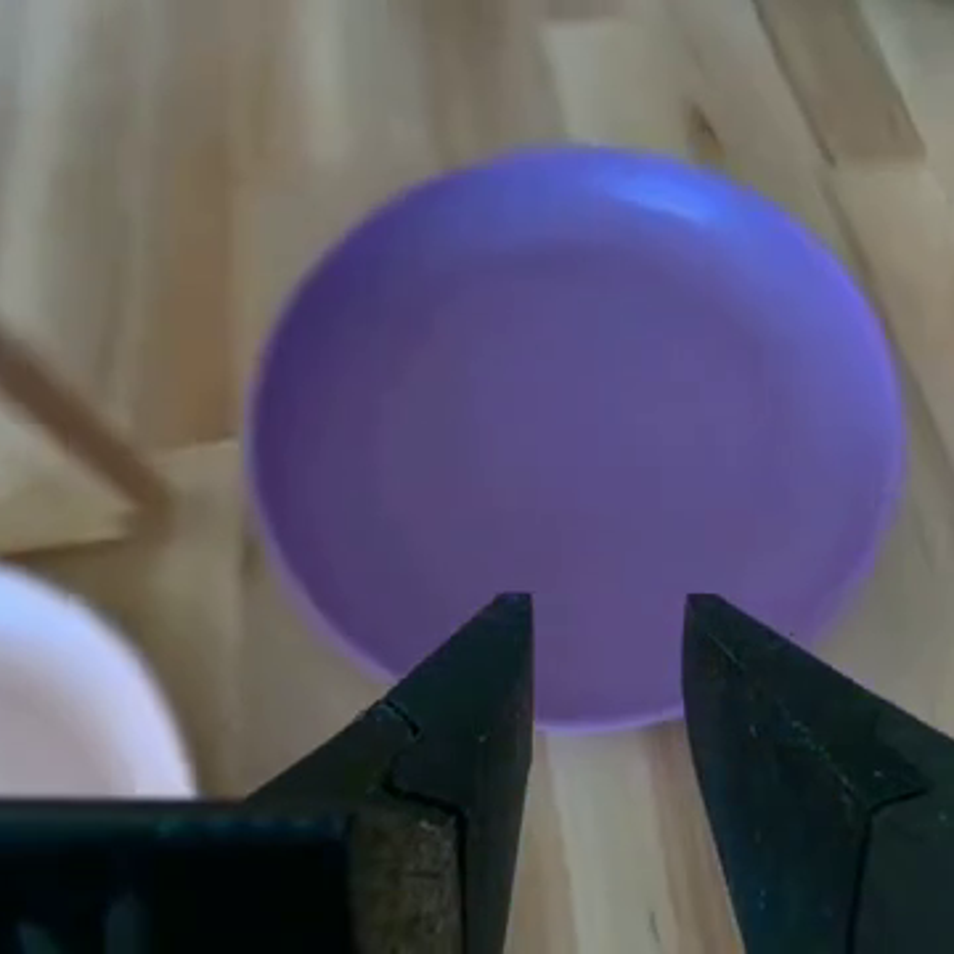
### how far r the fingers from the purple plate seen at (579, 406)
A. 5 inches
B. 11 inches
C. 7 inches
C

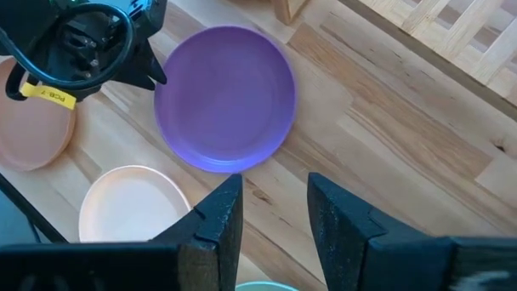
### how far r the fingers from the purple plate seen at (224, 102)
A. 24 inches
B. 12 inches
B

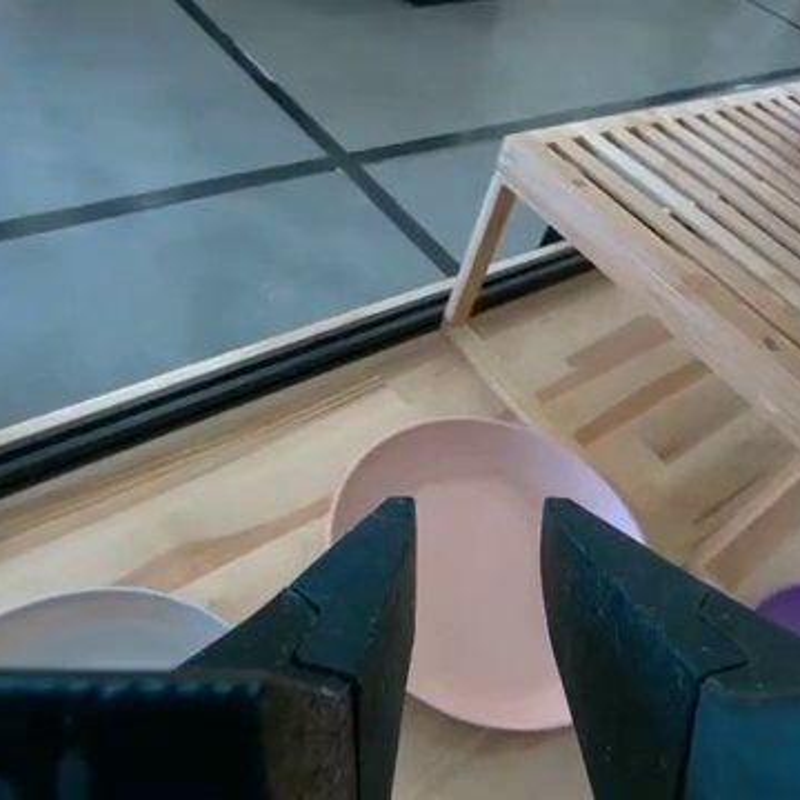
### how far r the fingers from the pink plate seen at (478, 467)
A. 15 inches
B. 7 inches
A

